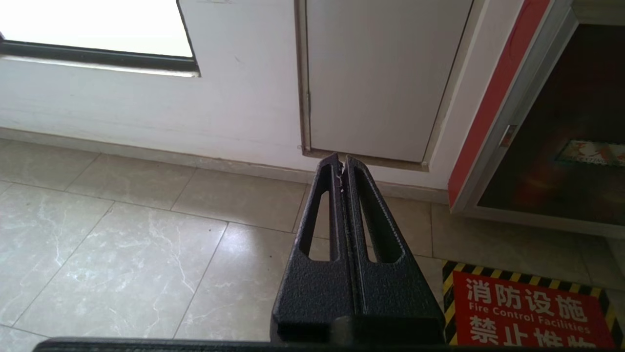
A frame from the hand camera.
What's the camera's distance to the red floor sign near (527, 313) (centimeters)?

112.7 centimeters.

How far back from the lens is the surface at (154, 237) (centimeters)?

135.9 centimeters.

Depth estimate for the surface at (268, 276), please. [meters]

1.242 meters.

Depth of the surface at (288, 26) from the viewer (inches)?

41.3 inches.

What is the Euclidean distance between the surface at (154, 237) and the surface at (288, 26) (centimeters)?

101.7 centimeters.

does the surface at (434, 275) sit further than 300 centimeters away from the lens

Nope.

